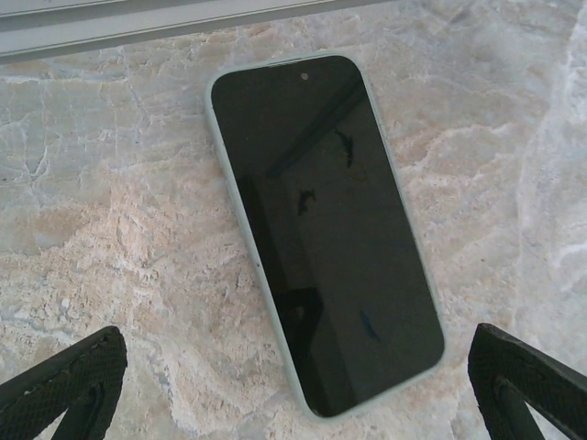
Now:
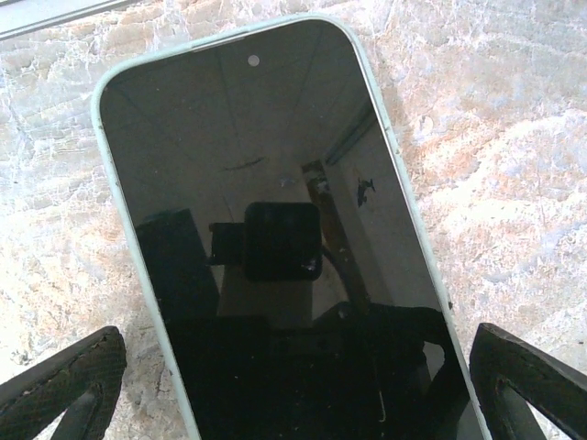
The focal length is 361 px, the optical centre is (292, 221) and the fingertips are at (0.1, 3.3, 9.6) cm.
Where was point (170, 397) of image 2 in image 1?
[245, 290]
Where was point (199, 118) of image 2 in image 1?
[271, 108]
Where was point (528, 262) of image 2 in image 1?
[454, 212]
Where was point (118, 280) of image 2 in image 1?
[209, 212]
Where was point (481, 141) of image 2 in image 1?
[427, 138]
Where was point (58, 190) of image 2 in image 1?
[166, 149]
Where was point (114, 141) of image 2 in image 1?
[219, 118]
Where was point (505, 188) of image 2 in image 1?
[441, 167]
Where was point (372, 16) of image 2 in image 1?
[365, 56]
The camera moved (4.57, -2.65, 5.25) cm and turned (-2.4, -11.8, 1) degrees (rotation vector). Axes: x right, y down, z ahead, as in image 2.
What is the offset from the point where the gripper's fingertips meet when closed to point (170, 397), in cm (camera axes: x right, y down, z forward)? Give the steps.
Match in image 1: (245, 290)
Lens distortion: small
Corrected for the turn = (245, 290) rotated by (2.4, 11.8, -1) degrees = (321, 274)
Parallax in x = 321 - 170 = 151 px
Pixels from centre = 321 - 292 = 29 px
Depth = (focal length * move right - pixels from centre * move ahead) / parallax = (361 * 4.57 - 29 * 5.25) / 151 = (1649.77 - 152.25) / 151 = 1497.52 / 151 = 9.9 cm
Right of the camera = (x - centre x) * depth / focal length = (170 - 292) * 9.9 / 361 = -3.3 cm
Down from the camera = (y - centre y) * depth / focal length = (397 - 221) * 9.9 / 361 = 4.8 cm
From the fingertips = (right, down, depth) - fingertips = (-3.3, 4.8, 9.9) - (0.1, 3.3, 9.6) = (-3.4, 1.5, 0.3) cm
Between the fingers? maybe
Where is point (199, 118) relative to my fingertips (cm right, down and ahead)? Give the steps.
Match in image 1: (271, 108)
Lens distortion: small
Corrected for the turn = (271, 108) rotated by (2.4, 11.8, -1) degrees = (344, 90)
Parallax in x = 344 - 199 = 145 px
Pixels from centre = 344 - 292 = 52 px
Depth = (focal length * move right - pixels from centre * move ahead) / parallax = (361 * 4.57 - 52 * 5.25) / 145 = (1649.77 - 273) / 145 = 1376.77 / 145 = 9.5 cm
Right of the camera = (x - centre x) * depth / focal length = (199 - 292) * 9.5 / 361 = -2.4 cm
Down from the camera = (y - centre y) * depth / focal length = (118 - 221) * 9.5 / 361 = -2.7 cm
From the fingertips = (right, down, depth) - fingertips = (-2.4, -2.7, 9.5) - (0.1, 3.3, 9.6) = (-2.5, -6.0, -0.1) cm
Between the fingers? no
